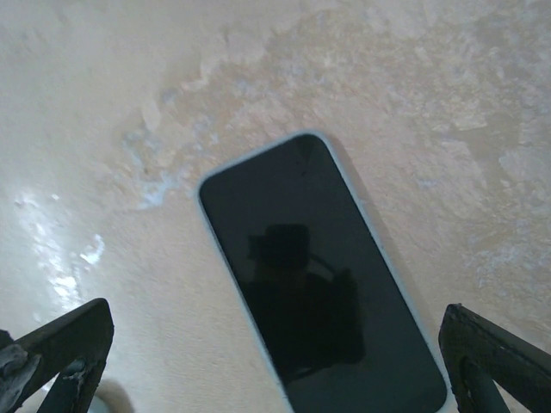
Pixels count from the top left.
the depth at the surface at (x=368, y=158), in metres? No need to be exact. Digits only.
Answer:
0.18
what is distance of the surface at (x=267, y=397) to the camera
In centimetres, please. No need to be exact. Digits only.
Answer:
17
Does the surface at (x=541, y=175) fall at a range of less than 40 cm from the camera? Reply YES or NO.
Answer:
YES
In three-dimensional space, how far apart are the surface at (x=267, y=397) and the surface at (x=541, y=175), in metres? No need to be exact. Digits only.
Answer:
0.18
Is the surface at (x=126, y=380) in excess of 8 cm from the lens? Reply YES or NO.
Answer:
YES
